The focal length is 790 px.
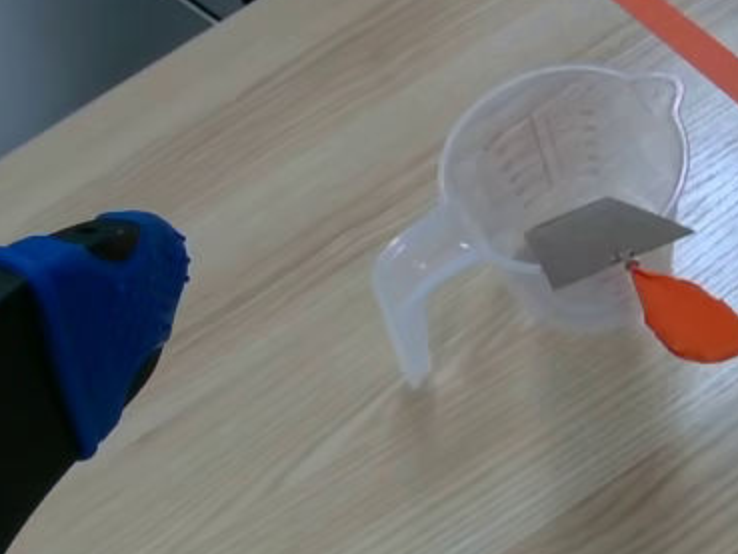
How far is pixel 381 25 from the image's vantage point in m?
0.48

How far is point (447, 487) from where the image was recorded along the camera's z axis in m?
0.34

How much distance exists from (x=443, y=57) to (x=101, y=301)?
38.6 centimetres

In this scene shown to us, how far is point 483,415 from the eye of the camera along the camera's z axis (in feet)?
1.13

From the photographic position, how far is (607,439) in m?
0.32

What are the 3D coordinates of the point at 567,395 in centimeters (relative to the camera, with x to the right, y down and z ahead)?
(8.4, 5.0, 33.4)

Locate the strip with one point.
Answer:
(609, 241)

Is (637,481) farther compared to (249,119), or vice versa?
(249,119)

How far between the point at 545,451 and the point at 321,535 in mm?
102

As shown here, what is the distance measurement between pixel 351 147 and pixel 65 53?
0.51 m

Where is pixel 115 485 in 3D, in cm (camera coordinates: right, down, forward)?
(-12.0, 9.8, 39.4)

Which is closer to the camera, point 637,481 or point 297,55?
point 637,481

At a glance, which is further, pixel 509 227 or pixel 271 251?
pixel 271 251

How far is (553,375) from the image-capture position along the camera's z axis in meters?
0.34

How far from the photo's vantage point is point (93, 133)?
20.80 inches

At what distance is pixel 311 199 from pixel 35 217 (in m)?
0.19

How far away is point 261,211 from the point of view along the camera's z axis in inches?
17.49

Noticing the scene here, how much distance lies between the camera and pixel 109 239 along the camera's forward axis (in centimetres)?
9.9
